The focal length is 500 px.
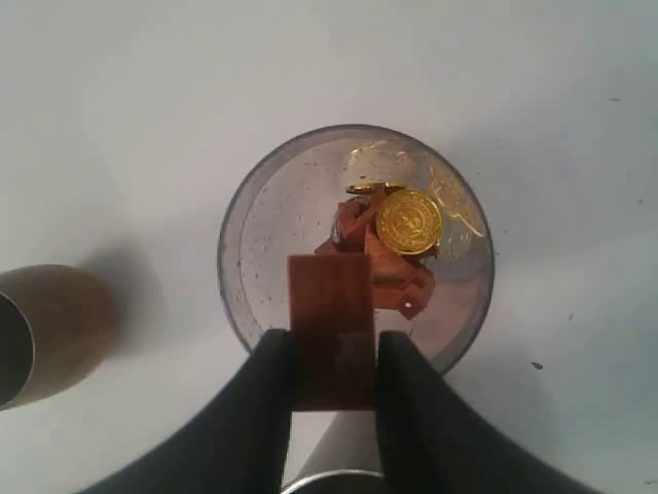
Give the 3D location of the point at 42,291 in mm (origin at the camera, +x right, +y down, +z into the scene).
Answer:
(-152, 36, 273)

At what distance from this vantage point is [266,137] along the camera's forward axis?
31.3 centimetres

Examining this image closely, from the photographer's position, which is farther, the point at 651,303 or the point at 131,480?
the point at 651,303

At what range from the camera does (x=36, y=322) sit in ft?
0.852

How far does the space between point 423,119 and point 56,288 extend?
0.228m

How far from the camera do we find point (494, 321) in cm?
29.1

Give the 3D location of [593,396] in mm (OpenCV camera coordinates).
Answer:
(147, 95, 282)

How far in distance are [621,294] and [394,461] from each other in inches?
9.27

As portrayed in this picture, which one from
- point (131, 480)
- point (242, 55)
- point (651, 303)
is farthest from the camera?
point (242, 55)

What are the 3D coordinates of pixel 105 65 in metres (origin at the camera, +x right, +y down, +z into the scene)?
(-0.145, -0.104, 0.335)

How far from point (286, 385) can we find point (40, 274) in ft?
0.790

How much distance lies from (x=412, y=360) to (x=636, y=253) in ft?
0.768

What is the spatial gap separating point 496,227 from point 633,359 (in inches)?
3.99

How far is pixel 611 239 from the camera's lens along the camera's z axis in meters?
0.279

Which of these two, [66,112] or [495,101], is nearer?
[495,101]

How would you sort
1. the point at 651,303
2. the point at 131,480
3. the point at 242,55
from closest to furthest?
the point at 131,480 → the point at 651,303 → the point at 242,55

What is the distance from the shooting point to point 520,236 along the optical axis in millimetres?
287

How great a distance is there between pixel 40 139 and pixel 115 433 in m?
0.201

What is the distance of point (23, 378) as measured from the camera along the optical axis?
26.6cm

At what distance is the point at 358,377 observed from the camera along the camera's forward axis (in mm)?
112

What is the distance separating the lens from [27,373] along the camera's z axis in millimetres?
267

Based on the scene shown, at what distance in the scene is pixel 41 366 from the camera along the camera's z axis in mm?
260

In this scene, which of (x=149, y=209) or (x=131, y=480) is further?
(x=149, y=209)
